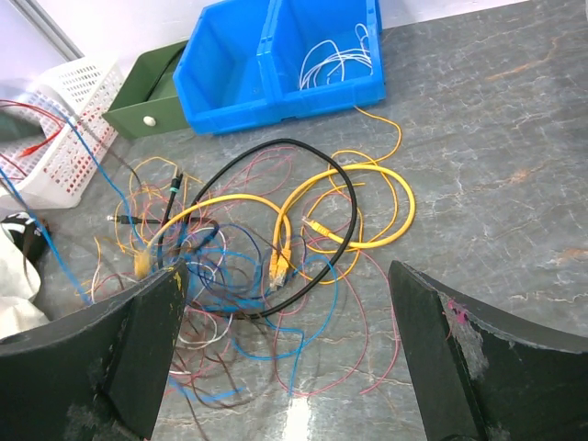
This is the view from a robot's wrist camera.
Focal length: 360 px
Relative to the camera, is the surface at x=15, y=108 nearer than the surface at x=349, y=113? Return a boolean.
False
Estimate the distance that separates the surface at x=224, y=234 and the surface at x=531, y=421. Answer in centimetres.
Approx. 44.3 centimeters
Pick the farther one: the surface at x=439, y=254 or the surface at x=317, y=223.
The surface at x=317, y=223
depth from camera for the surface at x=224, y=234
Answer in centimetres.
Approx. 48.7 centimeters
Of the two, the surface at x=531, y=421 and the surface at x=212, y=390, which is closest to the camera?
The surface at x=531, y=421
